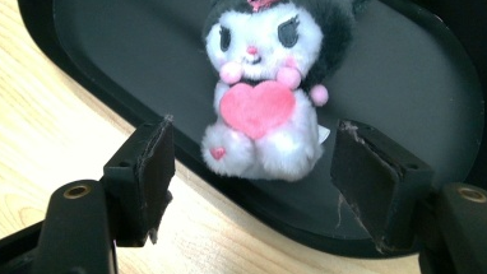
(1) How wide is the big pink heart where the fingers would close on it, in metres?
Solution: 0.025
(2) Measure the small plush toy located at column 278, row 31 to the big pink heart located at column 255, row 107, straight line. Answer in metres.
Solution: 0.035
